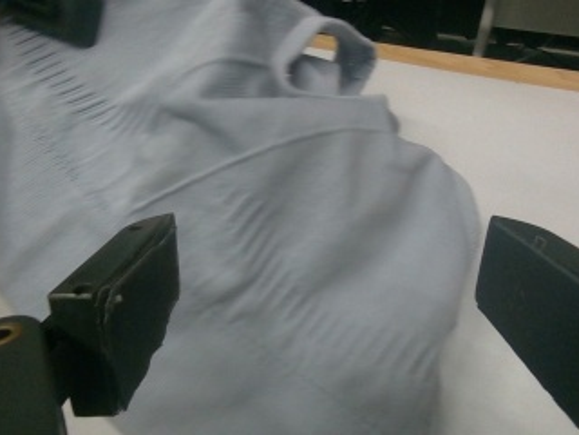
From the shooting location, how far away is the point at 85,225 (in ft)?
0.55

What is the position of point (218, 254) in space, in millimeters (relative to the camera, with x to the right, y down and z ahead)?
(-29, 15, 162)

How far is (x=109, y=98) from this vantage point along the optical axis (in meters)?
0.18

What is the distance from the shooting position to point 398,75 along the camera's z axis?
41.0 centimetres

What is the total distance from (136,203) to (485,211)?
0.707 ft

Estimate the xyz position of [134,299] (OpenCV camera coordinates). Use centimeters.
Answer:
(-3.0, 1.6, 7.7)

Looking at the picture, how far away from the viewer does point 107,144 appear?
7.02 inches

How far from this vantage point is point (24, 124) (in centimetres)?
18.6

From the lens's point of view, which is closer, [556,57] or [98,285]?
[98,285]

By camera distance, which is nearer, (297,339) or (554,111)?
(297,339)

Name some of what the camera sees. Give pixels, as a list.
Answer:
- cloth (304, 299)

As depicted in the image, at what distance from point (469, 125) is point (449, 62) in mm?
175

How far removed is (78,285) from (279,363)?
0.347ft

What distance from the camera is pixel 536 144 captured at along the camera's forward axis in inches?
12.13

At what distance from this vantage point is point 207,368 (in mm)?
158

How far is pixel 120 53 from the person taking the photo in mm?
187

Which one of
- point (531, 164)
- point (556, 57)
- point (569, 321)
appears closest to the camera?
point (569, 321)

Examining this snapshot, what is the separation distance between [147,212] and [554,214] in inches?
9.71
